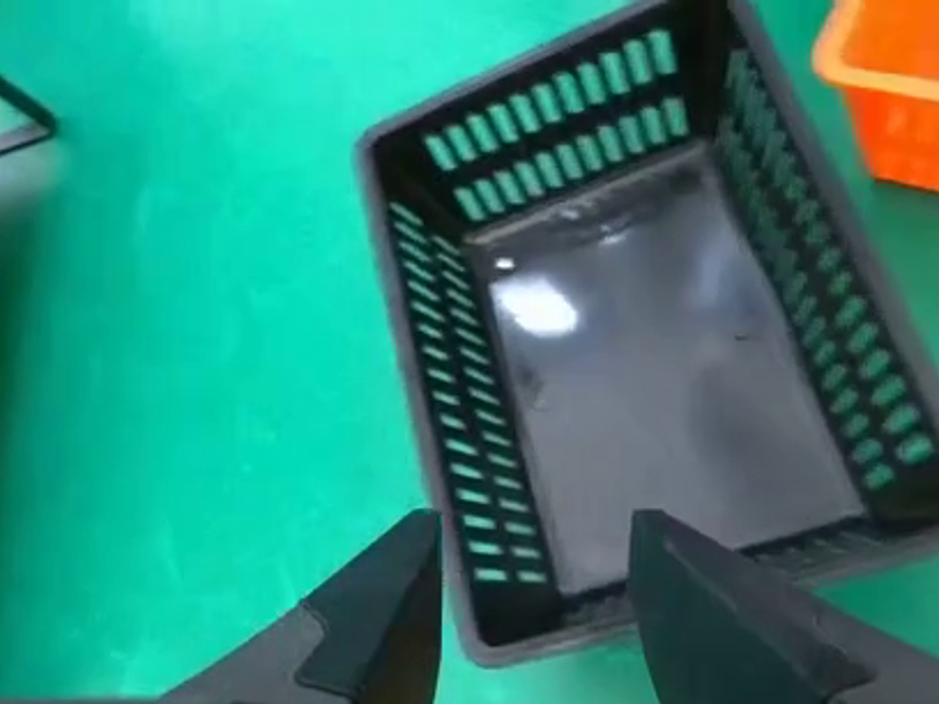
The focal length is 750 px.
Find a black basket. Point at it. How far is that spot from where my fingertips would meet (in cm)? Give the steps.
Where the fingertips would meet: at (536, 551), depth ≈ 11.0 cm
Black basket: at (661, 355), depth ≈ 22.6 cm
Ahead = object depth − fingertip depth = 22.6 − 11.0 = 11.6 cm
Right of the fingertips ≈ 4.9 cm
Down from the fingertips ≈ -3.9 cm
Distance = √(ahead² + right² + down²) = √(11.6² + 4.9² + (-3.9)²) = 13.2 cm
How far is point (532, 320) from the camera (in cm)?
24.3
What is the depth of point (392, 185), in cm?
22.9
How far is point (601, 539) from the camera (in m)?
0.22
